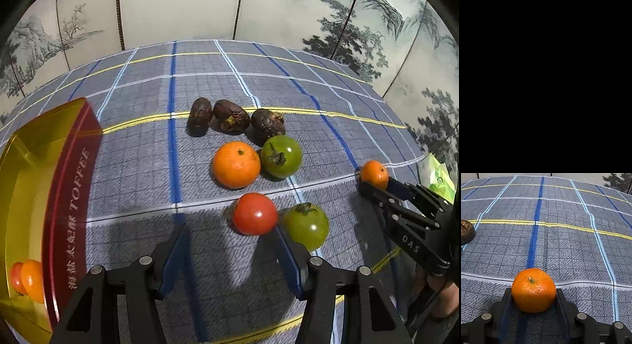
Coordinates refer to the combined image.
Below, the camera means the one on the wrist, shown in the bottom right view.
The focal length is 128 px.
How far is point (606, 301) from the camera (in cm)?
12.0
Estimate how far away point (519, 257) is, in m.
0.16
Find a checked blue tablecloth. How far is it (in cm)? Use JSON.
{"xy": [576, 246], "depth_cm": 17.2}
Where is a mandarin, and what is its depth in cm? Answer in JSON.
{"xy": [534, 290], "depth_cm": 9.9}
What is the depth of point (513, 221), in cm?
20.9
